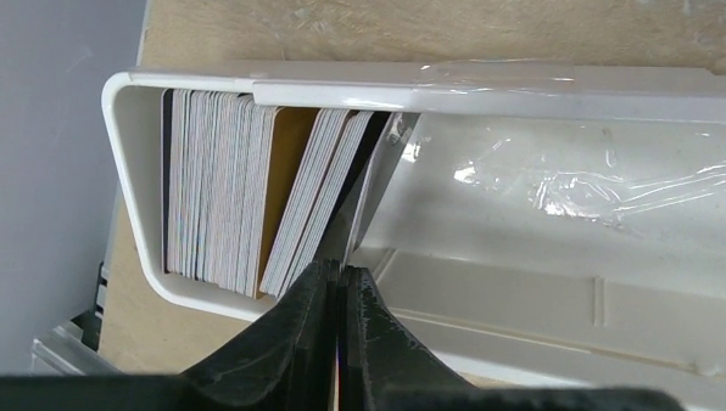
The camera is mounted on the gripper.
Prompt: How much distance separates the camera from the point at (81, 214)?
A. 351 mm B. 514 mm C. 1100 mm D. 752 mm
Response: A

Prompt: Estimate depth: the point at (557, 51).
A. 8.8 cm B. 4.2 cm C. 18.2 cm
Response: C

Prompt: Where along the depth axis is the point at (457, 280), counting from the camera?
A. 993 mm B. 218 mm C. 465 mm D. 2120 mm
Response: B

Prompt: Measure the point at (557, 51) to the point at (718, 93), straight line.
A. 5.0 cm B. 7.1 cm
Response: B

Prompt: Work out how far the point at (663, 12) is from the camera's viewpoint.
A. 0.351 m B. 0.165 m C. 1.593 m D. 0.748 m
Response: B

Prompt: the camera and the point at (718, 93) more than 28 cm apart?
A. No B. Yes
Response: A

